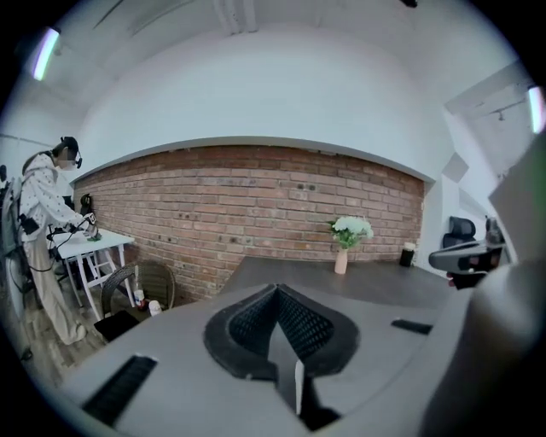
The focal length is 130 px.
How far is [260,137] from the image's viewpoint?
60.7cm

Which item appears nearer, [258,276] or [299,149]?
[258,276]

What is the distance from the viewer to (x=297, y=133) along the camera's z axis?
587 mm

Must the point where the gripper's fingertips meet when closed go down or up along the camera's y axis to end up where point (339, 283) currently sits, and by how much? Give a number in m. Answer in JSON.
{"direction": "down", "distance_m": 0.226}

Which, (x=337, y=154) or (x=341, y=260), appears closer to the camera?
(x=341, y=260)

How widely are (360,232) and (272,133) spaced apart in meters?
0.633

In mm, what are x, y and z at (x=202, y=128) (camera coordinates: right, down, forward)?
(-417, -521, 590)

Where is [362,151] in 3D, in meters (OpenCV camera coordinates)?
(0.484, -0.379, 0.593)

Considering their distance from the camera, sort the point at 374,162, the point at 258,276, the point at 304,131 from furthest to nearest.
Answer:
the point at 374,162, the point at 304,131, the point at 258,276

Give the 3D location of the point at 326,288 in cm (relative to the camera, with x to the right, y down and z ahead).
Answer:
(20.1, 27.7, 45.6)

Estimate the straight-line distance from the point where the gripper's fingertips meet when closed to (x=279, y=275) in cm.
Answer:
49.0

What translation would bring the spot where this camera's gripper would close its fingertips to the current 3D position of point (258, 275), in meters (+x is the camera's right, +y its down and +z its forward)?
(-0.082, 0.196, 0.434)

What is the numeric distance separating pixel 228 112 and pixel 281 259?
918 millimetres

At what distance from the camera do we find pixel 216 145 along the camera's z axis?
0.721m

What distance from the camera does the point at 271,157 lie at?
73.3 cm

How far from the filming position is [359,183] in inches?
28.94

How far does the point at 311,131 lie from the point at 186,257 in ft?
3.625

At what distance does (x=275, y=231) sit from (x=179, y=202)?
0.677 meters

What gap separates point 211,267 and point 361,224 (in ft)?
2.937

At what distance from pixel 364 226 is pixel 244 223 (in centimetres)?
63.0

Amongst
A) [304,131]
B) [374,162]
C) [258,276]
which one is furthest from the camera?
[374,162]

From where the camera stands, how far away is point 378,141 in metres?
0.577

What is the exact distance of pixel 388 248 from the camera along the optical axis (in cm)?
75.8

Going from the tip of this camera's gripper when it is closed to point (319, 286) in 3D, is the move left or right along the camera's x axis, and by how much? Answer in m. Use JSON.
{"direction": "right", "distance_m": 0.170}

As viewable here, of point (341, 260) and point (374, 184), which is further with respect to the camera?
point (374, 184)

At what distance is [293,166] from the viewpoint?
0.735 metres

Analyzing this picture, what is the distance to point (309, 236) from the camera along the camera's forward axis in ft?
2.485
